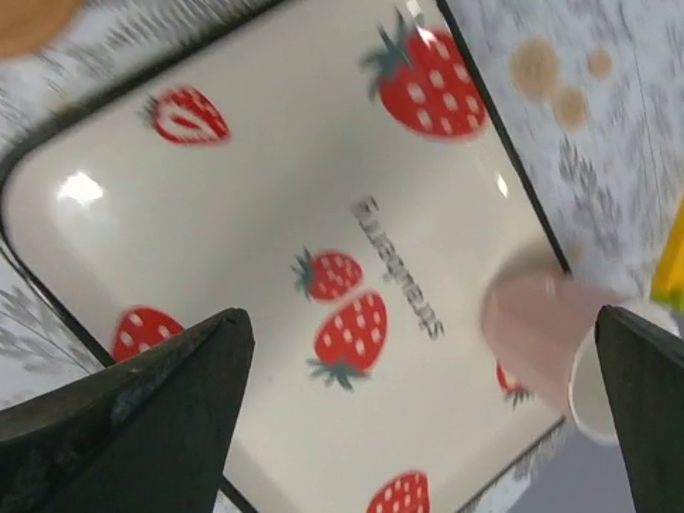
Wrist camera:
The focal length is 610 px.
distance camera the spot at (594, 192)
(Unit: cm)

~43cm

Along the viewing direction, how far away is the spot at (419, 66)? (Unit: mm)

~363mm

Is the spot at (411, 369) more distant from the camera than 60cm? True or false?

False

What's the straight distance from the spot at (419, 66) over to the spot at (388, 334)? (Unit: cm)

~17cm

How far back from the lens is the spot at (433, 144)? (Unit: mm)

~378mm

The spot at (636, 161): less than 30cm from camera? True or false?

False

